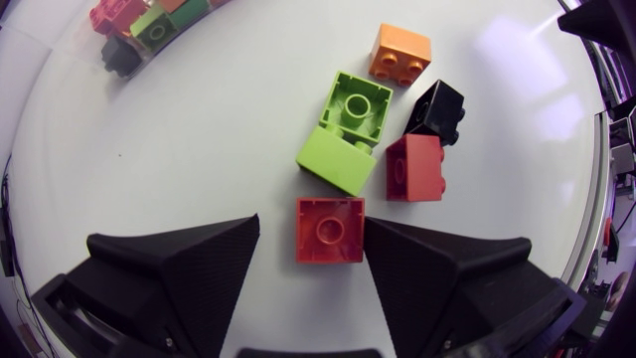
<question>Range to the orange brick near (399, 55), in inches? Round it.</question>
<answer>4 inches</answer>
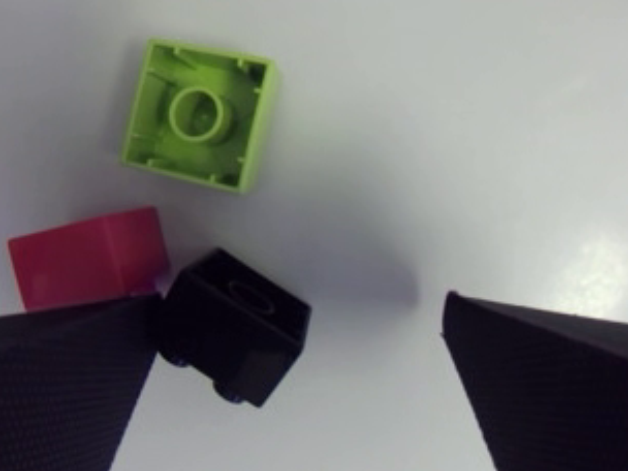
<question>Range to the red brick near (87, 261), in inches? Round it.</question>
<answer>4 inches</answer>
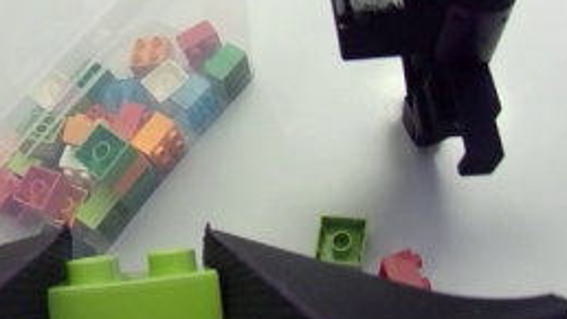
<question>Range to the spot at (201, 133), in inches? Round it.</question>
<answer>15 inches</answer>
